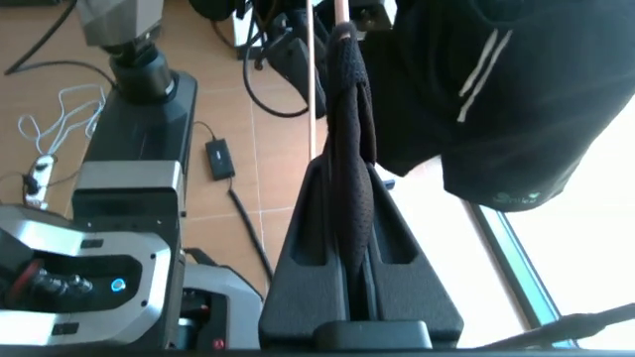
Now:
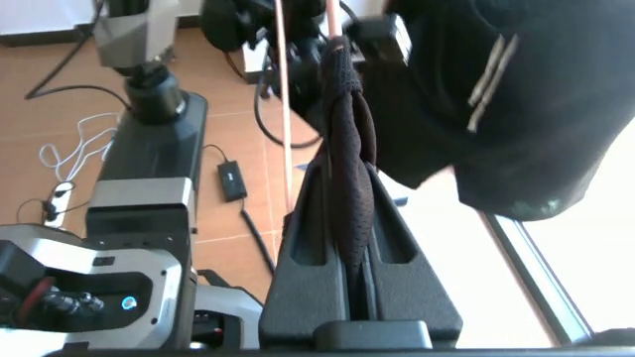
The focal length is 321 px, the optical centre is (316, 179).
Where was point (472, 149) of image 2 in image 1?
[461, 140]
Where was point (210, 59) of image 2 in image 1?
[199, 32]
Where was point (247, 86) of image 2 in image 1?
[236, 62]
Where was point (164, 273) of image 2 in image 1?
[153, 256]
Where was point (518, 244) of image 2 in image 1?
[499, 234]
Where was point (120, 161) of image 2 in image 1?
[107, 141]
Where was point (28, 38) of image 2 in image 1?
out of view
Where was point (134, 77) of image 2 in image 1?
[122, 56]
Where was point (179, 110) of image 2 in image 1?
[168, 91]
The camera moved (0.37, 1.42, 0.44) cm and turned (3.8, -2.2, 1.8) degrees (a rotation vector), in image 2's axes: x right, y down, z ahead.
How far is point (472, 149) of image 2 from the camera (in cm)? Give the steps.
In image 1: (461, 140)
Lens distortion: small
Without the rotation = (461, 140) rotated by (-3.8, 2.2, -1.8) degrees = (474, 156)
Shift in y = 156 - 149 = 7 px, too small to triangulate
Depth by eye ≈ 65.5 cm
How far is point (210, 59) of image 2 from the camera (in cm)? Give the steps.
In image 1: (199, 32)
Lens distortion: small
Without the rotation = (199, 32) rotated by (-3.8, 2.2, -1.8) degrees = (212, 62)
Shift in y = 62 - 59 = 3 px, too small to triangulate
Depth by eye ≈ 218.2 cm
